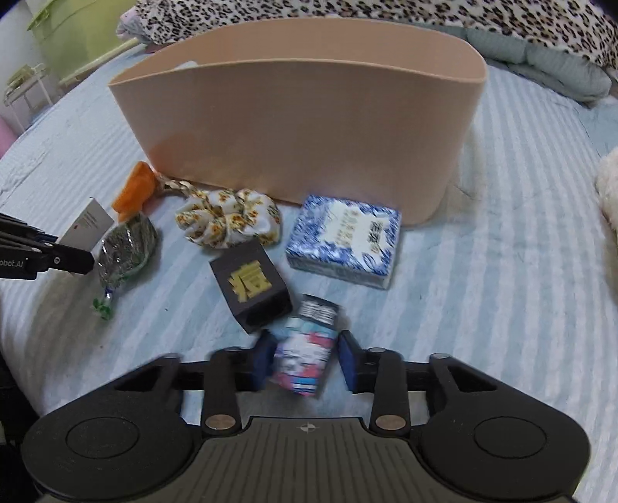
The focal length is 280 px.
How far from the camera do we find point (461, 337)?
15.2cm

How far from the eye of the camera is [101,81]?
577 mm

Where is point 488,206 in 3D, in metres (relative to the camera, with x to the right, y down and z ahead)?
(0.150, -0.055, 0.201)

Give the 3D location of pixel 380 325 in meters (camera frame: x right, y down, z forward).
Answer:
(0.043, 0.031, 0.162)

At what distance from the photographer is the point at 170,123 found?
0.576 feet

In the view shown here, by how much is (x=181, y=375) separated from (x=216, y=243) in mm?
123

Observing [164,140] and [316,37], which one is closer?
[164,140]

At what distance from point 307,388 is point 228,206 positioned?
130 mm

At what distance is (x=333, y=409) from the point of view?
0.14m

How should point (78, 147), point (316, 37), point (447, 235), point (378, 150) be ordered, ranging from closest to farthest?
1. point (378, 150)
2. point (447, 235)
3. point (316, 37)
4. point (78, 147)

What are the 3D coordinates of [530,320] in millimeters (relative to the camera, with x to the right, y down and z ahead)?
(150, 32, 149)

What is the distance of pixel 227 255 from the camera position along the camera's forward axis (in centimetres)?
16.2

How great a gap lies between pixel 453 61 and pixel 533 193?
14.6 centimetres

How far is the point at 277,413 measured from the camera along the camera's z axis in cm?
14.1

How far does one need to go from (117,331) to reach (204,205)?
113 millimetres

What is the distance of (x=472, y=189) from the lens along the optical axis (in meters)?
0.21

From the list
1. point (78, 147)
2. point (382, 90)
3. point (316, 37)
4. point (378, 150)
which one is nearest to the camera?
point (382, 90)

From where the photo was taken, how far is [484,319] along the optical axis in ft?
0.51

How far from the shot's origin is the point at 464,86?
0.10 meters

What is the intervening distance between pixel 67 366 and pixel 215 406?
196 mm

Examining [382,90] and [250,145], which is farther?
[250,145]

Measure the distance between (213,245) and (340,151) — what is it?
4.10 inches

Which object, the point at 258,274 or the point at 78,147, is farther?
the point at 78,147
